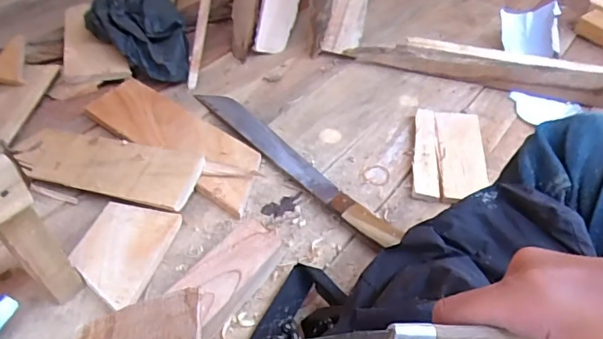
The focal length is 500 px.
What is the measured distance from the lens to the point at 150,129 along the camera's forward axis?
27.56 inches

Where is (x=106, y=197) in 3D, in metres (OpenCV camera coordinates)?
(-0.242, 0.035, 0.624)

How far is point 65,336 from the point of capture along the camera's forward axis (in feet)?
1.613

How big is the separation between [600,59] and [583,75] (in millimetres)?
176

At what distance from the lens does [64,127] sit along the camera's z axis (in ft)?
2.350

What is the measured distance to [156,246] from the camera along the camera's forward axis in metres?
0.564

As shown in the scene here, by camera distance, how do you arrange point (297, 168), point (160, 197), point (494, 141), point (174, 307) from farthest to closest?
point (494, 141) → point (297, 168) → point (160, 197) → point (174, 307)

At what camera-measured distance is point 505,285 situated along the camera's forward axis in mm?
215

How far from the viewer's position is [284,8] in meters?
0.902

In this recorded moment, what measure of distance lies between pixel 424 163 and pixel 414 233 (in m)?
0.288

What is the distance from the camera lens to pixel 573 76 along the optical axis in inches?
31.39

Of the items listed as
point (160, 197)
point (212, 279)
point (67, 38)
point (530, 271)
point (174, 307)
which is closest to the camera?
point (530, 271)

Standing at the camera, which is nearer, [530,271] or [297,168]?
[530,271]

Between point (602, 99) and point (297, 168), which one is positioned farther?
point (602, 99)

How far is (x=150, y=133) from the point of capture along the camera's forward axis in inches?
27.36

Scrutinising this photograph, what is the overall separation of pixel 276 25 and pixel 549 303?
0.771m

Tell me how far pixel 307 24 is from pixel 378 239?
1.709ft

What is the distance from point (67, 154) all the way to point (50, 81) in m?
0.181

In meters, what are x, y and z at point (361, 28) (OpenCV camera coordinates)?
(0.109, -0.256, 0.911)

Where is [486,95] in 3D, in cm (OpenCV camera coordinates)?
(30.6, -12.3, 83.0)

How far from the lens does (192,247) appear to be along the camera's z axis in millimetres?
581

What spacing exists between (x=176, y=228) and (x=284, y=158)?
179mm

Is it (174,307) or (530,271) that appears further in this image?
(174,307)
